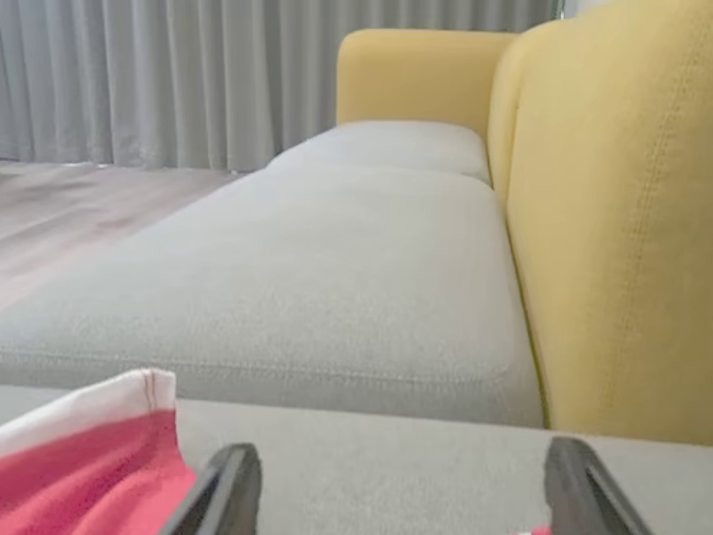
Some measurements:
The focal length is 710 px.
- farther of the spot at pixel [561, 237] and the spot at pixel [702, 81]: The spot at pixel [561, 237]
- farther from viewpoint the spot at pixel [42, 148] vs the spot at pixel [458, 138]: The spot at pixel [42, 148]
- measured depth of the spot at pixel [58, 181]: 3.5 meters
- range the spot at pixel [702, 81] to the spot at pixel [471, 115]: 2.4 meters
